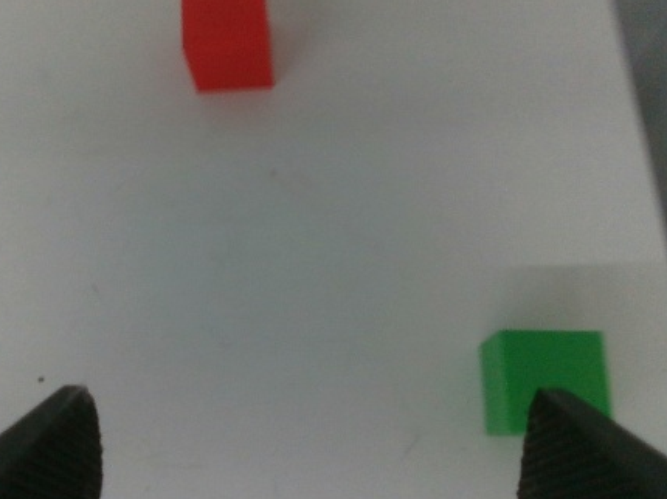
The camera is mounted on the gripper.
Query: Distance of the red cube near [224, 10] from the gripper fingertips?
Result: 34.6cm
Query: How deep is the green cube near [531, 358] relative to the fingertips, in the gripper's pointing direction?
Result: 20.4cm
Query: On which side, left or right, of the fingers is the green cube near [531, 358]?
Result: right
